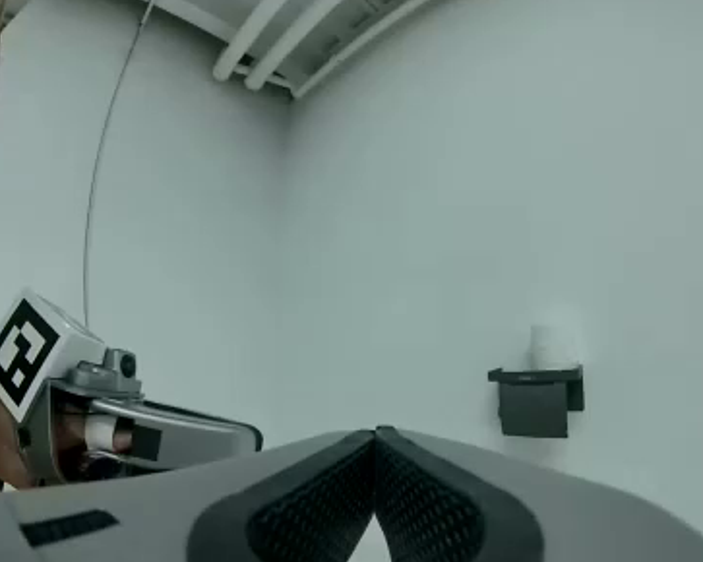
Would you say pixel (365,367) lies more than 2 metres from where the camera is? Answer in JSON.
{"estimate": false}
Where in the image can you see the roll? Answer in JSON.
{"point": [550, 342]}
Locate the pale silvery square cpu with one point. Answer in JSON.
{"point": null}
